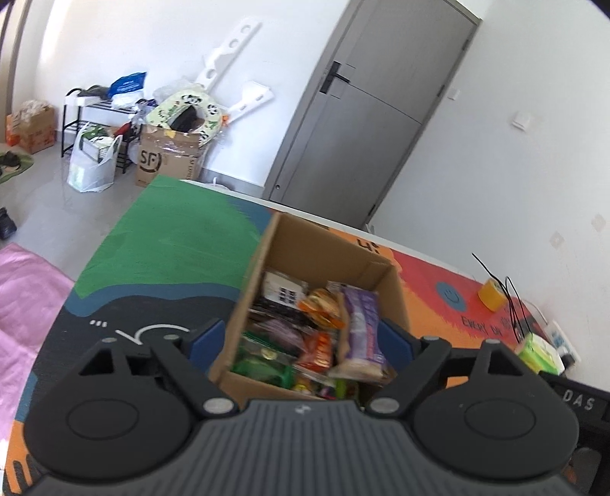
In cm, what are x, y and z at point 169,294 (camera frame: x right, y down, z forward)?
(-14.7, 4.3, 29.1)

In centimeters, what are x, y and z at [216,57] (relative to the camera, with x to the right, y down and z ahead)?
(-49.5, -114.9, 129.5)

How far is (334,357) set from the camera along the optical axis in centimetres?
24.9

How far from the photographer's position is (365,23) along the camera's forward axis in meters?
1.307

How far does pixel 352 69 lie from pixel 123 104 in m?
1.470

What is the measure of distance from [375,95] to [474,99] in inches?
26.04

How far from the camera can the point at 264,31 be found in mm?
1320

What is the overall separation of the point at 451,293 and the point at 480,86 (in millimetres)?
1486

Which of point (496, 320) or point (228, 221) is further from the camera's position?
point (496, 320)

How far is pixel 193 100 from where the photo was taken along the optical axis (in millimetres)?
1265

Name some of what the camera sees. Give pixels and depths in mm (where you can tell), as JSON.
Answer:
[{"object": "grey door", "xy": [366, 126], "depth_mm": 1763}, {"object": "SF carton", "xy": [168, 160], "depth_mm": 1488}, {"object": "purple packet", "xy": [362, 324], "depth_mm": 256}, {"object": "open cardboard box", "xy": [305, 244], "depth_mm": 327}, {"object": "green pack", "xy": [541, 351]}]

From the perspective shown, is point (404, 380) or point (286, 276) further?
point (286, 276)

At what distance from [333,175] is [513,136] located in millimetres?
1266

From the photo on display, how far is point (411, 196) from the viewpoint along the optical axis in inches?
69.05

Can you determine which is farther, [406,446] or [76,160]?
[76,160]

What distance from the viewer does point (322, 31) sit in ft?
4.402

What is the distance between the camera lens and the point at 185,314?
281 mm

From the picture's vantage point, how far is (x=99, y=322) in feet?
0.734
